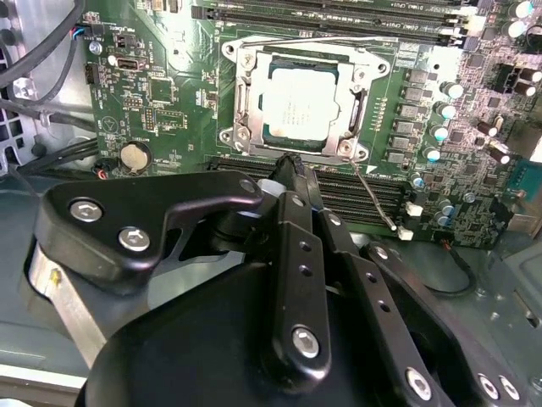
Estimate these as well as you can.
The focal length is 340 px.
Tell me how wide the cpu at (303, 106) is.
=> Roughly 4.8 cm.
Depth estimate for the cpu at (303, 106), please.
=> Roughly 21.3 cm.
